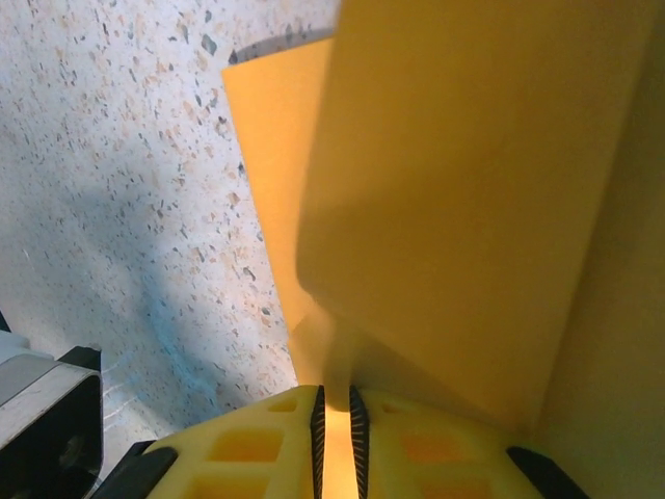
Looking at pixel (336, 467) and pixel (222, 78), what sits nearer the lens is pixel (222, 78).
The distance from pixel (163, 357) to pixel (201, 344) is 1.7 in.
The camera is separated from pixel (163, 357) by 6.8 in.
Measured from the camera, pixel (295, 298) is 3.6 in away.
